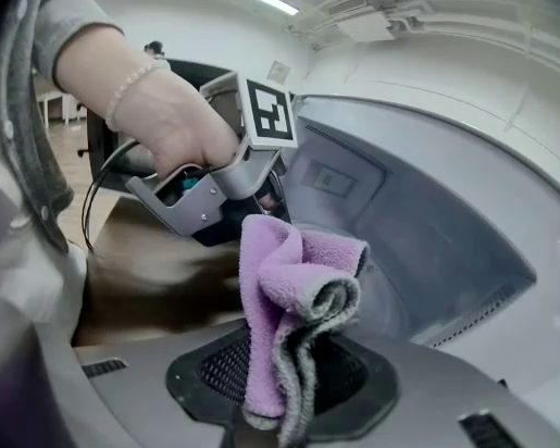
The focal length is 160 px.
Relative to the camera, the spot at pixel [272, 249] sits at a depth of 4.3 in.
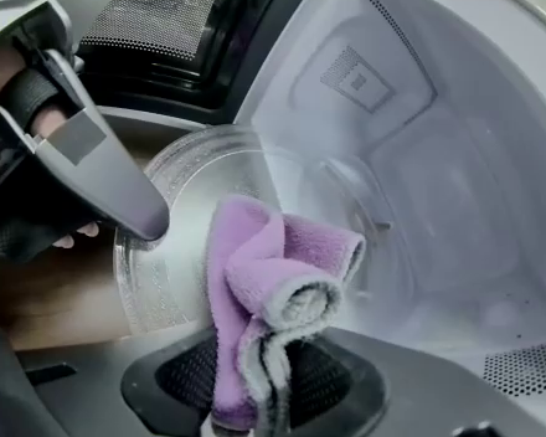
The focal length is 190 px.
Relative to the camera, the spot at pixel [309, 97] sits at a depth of 8.6 in.
